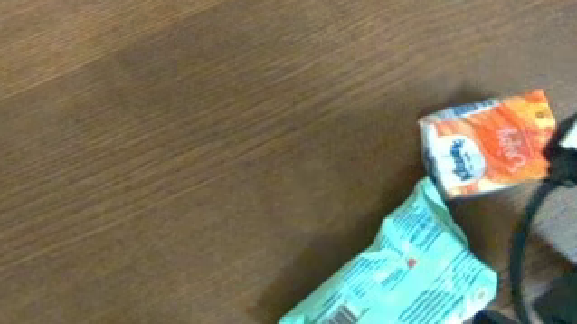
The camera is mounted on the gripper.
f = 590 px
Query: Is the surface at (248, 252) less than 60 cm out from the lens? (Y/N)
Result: Y.
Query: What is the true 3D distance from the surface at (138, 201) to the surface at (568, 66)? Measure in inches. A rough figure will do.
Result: 12 in.
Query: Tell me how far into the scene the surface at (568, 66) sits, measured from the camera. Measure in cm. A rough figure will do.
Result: 44 cm.
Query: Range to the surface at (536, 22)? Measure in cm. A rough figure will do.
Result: 44 cm.
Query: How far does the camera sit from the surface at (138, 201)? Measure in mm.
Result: 366 mm.
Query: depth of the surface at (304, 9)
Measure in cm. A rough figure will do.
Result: 41 cm.
